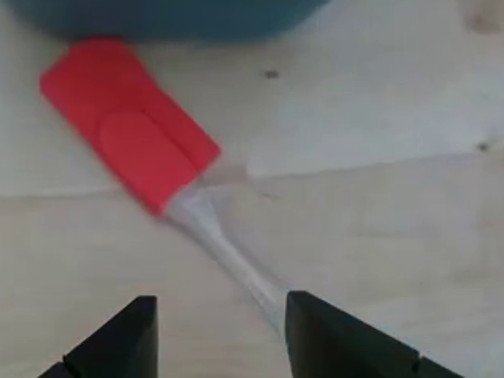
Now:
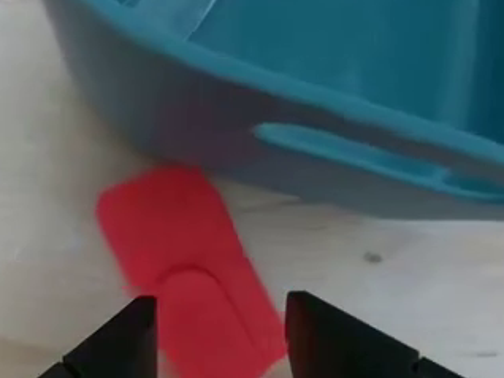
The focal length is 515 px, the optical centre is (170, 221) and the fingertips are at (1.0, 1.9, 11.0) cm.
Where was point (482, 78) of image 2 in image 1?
out of view
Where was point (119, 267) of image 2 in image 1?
[67, 122]
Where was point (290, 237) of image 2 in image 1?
[199, 73]
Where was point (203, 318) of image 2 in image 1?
[139, 140]
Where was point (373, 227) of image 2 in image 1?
[265, 51]
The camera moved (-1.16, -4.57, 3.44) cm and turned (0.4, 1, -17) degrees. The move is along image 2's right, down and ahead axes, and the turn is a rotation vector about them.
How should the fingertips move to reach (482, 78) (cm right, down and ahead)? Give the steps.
Same point in image 1: out of view, so can't triangulate
Depth by eye: about 14.5 cm
Right of the camera = (x - centre x) * depth / focal length = (482 - 170) * 14.5 / 515 = 8.8 cm
Down from the camera = (y - centre y) * depth / focal length = (78 - 221) * 14.5 / 515 = -4.0 cm
From the fingertips = (right, down, depth) - fingertips = (8.8, -4.0, 14.5) - (1.0, 1.9, 11.0) = (7.8, -5.9, 3.5) cm
Between the fingers? no
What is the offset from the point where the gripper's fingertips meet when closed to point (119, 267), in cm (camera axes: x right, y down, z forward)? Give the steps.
Same point in image 1: (67, 122)
Lens distortion: small
With the camera's turn undone = (67, 122) rotated by (-0.4, -1, 17) degrees = (91, 98)
Disparity in y = 98 - 267 = -169 px
Pixels from centre = 98 - 221 = -123 px
Depth = (focal length * move down - pixels from centre * move ahead) / disparity = (515 * (-4.57) - (-123) * 3.44) / (-169) = (-2353.55 - (-423.12)) / (-169) = -1930.43 / (-169) = 11.4 cm
Right of the camera = (x - centre x) * depth / focal length = (119 - 170) * 11.4 / 515 = -1.1 cm
Down from the camera = (y - centre y) * depth / focal length = (267 - 221) * 11.4 / 515 = 1.0 cm
From the fingertips = (right, down, depth) - fingertips = (-1.1, 1.0, 11.4) - (1.0, 1.9, 11.0) = (-2.1, -0.9, 0.4) cm
Between the fingers? maybe
